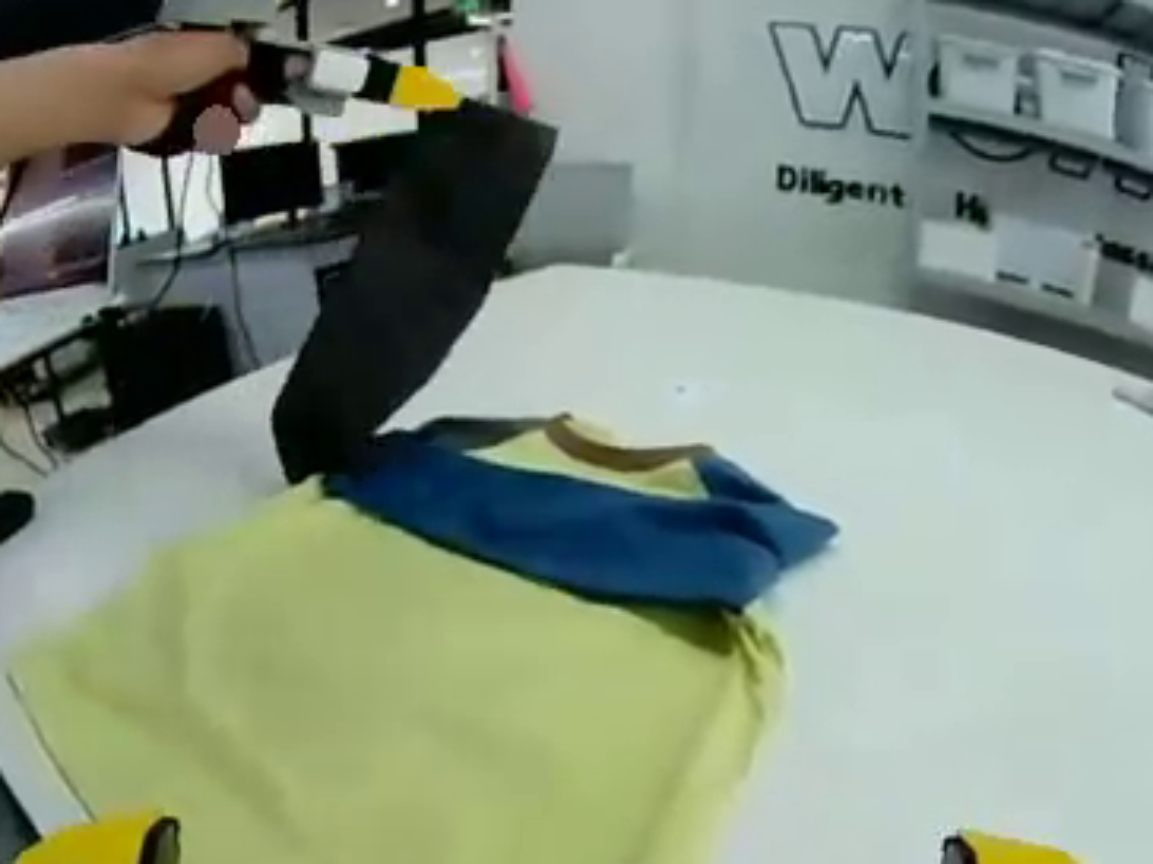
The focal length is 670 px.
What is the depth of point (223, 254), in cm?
224.8
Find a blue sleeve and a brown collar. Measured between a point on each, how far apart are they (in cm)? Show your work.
Blue sleeve: at (584, 530), depth: about 38.8 cm
Brown collar: at (597, 450), depth: about 47.2 cm
Offset across the image: about 5.8 cm
Depth offset = 47.2 - 38.8 = 8.4 cm
Straight-line distance = sqrt(offset across the image^2 + depth offset^2) = sqrt(5.8^2 + 8.4^2) = 10.2 cm
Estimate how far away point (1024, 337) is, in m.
1.971
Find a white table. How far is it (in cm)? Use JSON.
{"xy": [1075, 593], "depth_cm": 32.2}
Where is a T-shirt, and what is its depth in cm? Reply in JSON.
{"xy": [410, 767], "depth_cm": 25.5}
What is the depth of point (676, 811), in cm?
22.7
